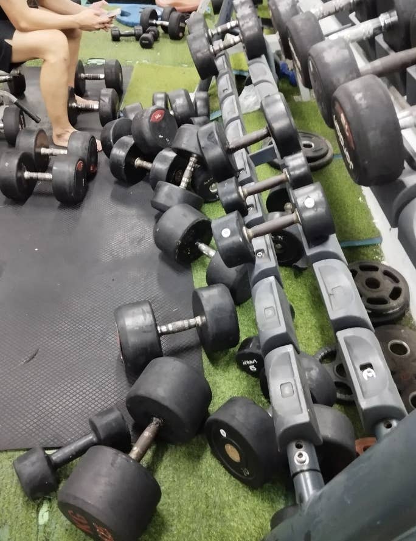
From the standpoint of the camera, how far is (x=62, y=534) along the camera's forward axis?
1.05 meters

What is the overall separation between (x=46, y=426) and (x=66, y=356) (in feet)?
0.76

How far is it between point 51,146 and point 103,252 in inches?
33.2

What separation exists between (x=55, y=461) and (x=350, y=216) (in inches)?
51.9

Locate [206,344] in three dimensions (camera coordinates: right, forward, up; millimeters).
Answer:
(-4, 1312, -216)

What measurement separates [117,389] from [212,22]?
2924 mm

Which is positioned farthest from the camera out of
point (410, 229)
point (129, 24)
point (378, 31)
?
point (129, 24)

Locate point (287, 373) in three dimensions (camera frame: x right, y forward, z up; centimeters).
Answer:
(17, 99, -23)

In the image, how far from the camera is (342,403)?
1260mm

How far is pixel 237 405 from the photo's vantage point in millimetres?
1062

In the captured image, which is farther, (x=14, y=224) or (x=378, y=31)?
(x=14, y=224)

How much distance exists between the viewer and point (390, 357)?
127cm

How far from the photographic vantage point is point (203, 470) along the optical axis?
1.15 m

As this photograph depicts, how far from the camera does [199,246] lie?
1.63 metres

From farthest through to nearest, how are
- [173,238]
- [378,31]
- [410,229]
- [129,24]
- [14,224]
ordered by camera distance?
[129,24]
[14,224]
[173,238]
[378,31]
[410,229]

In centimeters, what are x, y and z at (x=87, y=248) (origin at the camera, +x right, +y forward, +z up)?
(-47, 176, 9)

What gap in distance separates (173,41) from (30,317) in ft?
8.24

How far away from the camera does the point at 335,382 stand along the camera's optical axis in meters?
1.28

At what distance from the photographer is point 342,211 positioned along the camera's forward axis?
1.78 metres

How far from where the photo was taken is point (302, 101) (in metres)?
2.40

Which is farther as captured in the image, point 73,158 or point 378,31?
point 73,158

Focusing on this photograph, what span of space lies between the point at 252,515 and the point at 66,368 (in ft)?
2.22

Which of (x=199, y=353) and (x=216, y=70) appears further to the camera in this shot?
(x=216, y=70)
